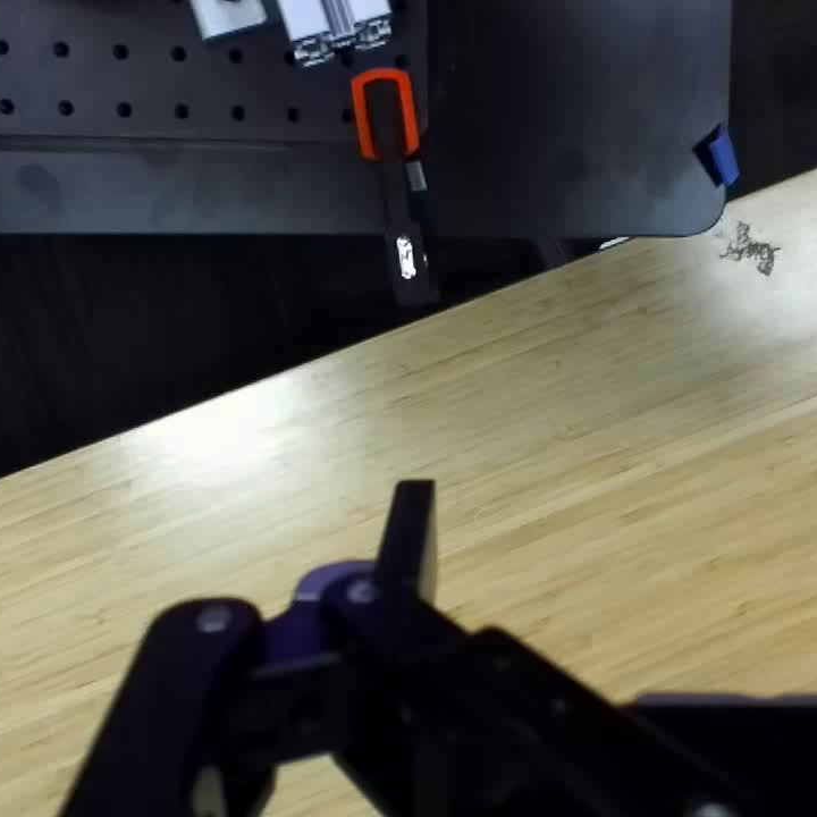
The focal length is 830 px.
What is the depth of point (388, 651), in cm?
10.1
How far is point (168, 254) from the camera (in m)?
1.251
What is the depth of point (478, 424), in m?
0.553
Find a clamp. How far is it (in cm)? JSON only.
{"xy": [387, 123], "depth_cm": 39.9}
